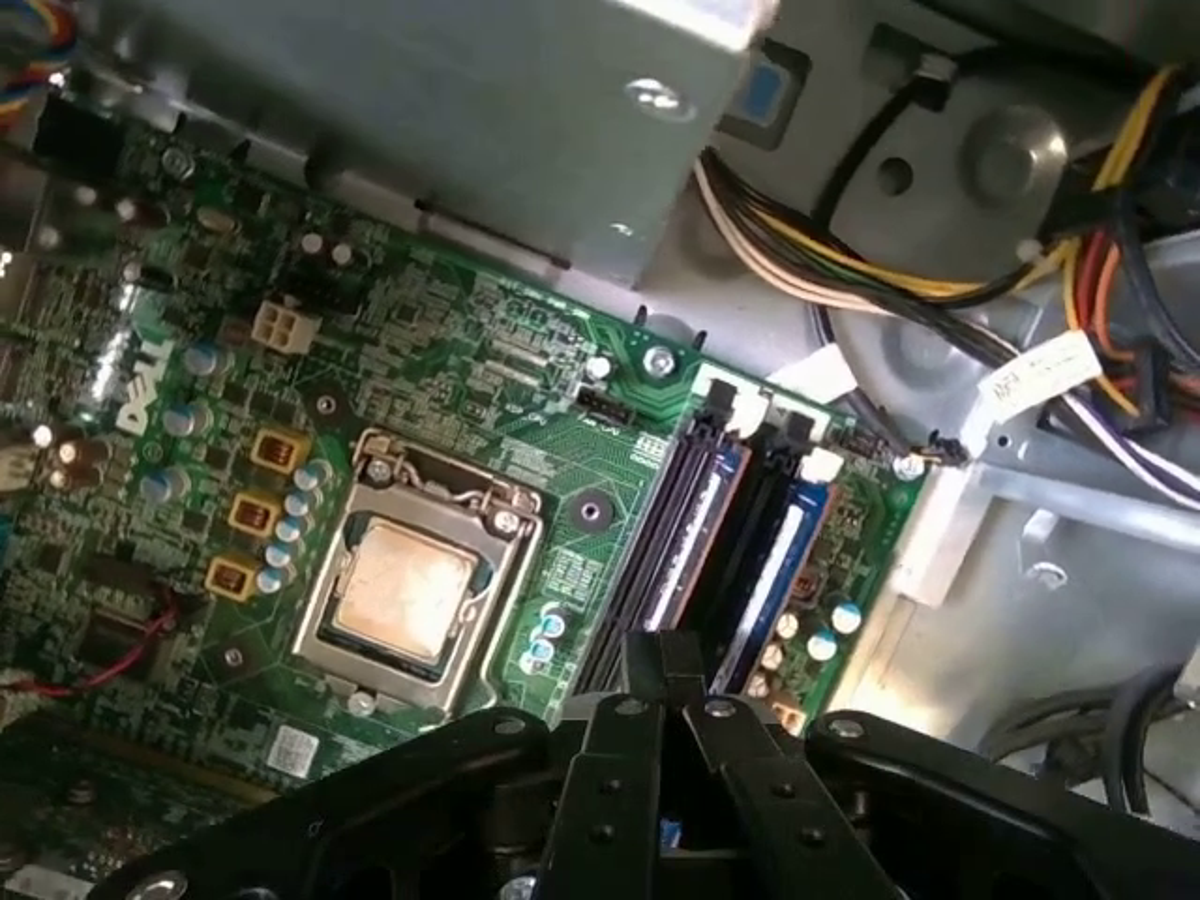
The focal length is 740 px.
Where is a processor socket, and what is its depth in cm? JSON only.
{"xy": [409, 597], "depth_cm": 19.7}
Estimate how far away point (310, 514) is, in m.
0.195
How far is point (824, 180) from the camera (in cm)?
19.9
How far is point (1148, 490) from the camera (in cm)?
19.6
